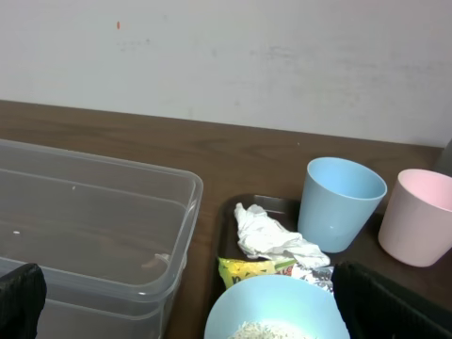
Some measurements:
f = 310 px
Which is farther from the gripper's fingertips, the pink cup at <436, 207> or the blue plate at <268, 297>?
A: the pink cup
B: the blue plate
A
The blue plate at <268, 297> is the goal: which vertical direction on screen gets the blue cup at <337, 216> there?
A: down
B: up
A
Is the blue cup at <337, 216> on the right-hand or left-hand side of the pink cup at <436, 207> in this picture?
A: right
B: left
B
